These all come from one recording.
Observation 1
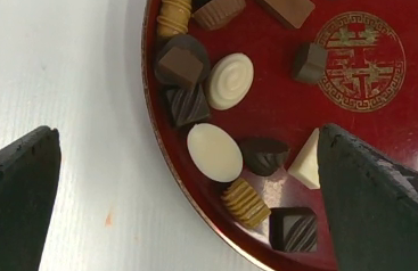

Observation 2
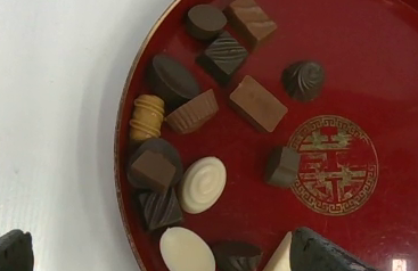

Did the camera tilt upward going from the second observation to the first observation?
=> No.
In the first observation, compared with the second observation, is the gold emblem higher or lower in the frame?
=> Higher.
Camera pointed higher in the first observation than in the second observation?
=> No.
